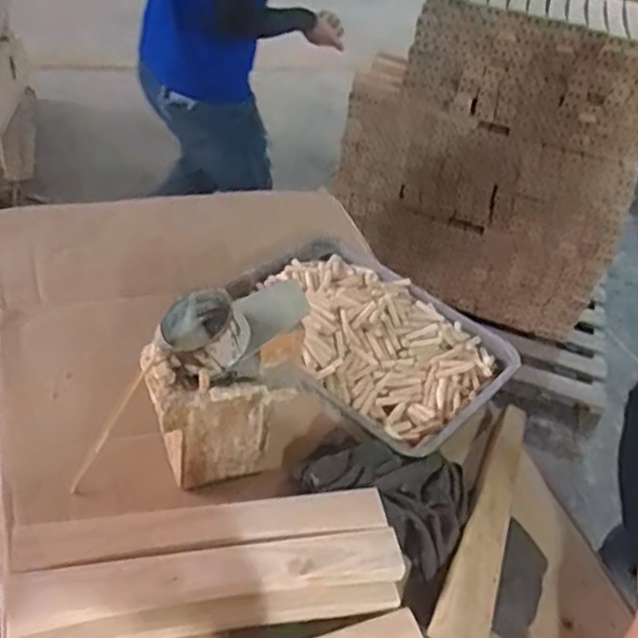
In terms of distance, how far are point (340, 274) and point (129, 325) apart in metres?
0.331

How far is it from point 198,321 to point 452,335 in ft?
1.345

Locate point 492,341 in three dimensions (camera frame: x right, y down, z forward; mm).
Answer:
(251, 33, 1032)

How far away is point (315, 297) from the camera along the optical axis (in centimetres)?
102.6

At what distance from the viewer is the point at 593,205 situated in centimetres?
190.5

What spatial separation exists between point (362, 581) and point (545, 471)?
4.536 ft

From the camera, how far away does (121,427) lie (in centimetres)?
85.0

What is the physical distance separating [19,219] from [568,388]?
1.627 m

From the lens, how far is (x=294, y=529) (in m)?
0.731

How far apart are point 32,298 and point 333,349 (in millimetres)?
444

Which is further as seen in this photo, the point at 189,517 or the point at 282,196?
the point at 282,196

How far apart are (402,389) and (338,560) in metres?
0.311

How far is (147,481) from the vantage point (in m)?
0.814

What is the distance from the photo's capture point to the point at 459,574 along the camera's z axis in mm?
729

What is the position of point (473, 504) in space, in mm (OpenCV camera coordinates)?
(177, 211, 811)

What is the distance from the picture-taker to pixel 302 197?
1314 millimetres

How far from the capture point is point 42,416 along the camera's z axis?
2.845ft

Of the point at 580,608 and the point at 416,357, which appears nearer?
the point at 580,608

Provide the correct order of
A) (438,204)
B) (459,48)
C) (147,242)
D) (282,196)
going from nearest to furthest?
(147,242) → (282,196) → (459,48) → (438,204)

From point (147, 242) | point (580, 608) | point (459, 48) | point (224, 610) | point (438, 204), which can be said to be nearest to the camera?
point (224, 610)

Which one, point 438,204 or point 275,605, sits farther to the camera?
point 438,204

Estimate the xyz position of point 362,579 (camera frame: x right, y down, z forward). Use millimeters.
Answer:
(43, 259, 710)

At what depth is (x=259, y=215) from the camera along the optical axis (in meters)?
1.212
